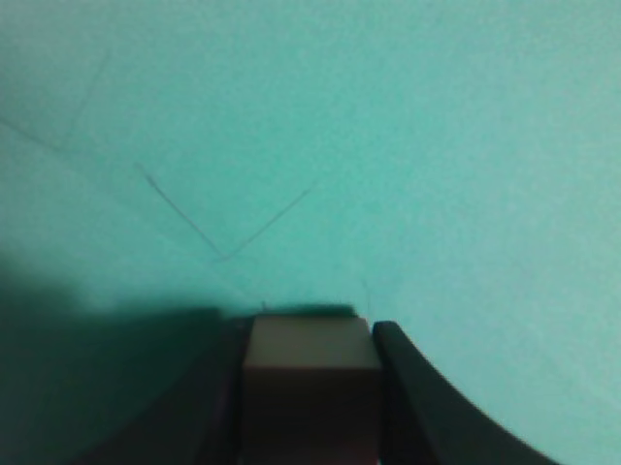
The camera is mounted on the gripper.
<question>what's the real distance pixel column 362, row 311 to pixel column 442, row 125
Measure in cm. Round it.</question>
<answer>5 centimetres</answer>
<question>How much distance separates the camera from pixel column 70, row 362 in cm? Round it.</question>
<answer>12 centimetres</answer>
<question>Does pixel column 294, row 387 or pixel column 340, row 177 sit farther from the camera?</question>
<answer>pixel column 340, row 177</answer>
